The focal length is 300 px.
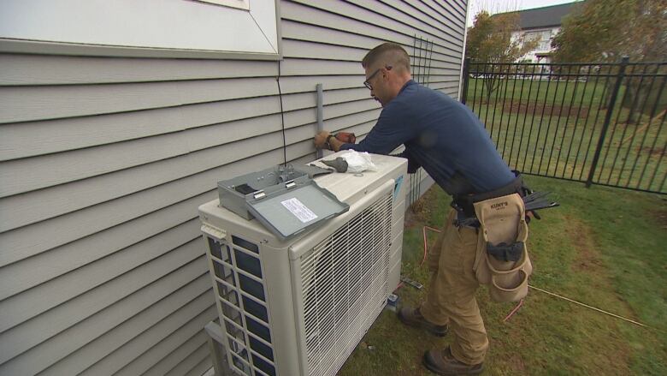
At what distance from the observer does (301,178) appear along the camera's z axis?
1.25m

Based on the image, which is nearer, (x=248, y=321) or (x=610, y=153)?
(x=248, y=321)

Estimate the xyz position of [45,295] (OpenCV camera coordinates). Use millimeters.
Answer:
(-1170, 438, 1205)

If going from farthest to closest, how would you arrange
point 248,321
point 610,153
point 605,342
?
point 610,153
point 605,342
point 248,321

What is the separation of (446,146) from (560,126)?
463 inches

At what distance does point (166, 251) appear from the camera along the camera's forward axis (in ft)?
5.27

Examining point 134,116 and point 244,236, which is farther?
point 134,116

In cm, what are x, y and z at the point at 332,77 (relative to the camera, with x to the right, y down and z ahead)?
(-1, -97, 262)

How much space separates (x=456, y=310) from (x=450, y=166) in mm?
903

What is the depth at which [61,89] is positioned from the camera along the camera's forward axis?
1.13 meters

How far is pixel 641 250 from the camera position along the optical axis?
3.41 meters

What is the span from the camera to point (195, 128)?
162cm

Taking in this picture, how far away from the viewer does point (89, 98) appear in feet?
3.93

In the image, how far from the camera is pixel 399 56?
1979 mm

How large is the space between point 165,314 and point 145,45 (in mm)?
1378

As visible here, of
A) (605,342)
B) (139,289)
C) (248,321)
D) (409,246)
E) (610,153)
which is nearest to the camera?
(248,321)

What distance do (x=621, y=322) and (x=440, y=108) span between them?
244cm

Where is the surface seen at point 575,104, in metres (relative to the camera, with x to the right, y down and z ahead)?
(12.43, -4.27, 15.25)

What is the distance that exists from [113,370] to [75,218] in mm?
809

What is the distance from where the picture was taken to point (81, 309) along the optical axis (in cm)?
132

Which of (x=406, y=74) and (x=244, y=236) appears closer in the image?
(x=244, y=236)

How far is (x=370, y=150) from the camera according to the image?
1.94 m

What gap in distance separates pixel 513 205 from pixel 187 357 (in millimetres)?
2135
